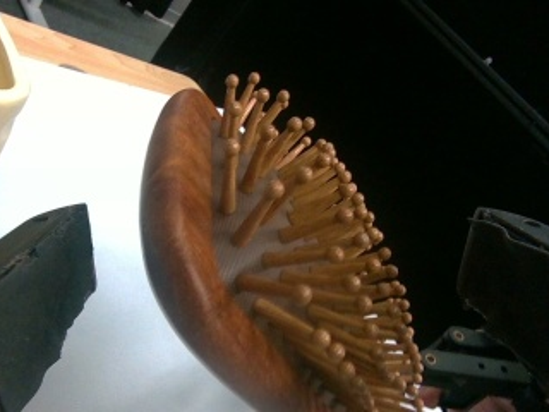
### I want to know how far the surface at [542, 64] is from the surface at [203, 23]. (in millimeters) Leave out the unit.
1041

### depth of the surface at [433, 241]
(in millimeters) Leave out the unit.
1068

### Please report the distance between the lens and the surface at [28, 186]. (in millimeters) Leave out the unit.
238

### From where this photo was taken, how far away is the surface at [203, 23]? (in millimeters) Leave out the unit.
1346

